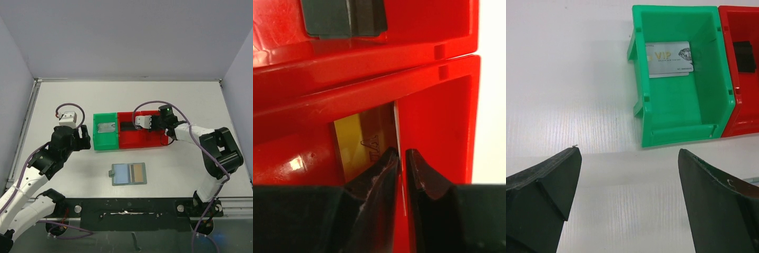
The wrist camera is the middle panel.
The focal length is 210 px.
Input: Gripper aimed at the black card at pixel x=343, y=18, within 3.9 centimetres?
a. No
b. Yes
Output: a
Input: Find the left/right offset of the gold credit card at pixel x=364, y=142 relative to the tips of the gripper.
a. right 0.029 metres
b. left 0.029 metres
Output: b
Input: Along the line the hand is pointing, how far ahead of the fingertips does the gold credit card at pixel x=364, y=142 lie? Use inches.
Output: 0.4 inches
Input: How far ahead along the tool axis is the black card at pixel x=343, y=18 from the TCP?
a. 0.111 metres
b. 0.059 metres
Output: b
